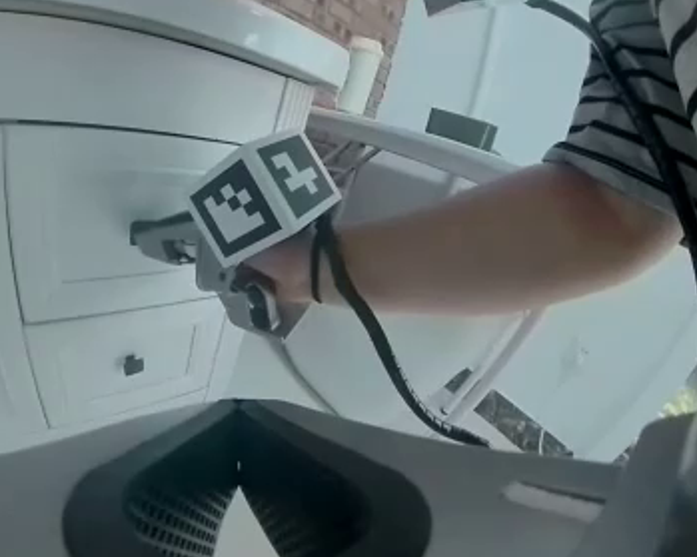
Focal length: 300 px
(1) Give the pixel coordinates of any drawer.
Solution: (x=88, y=198)
